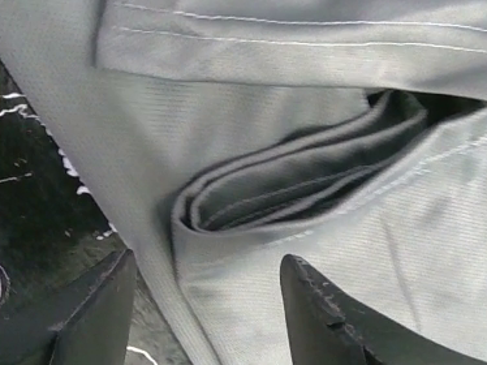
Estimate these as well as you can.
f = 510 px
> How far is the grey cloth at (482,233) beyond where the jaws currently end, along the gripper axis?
0.039 m
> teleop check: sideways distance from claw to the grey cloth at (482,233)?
0.108 m to the right
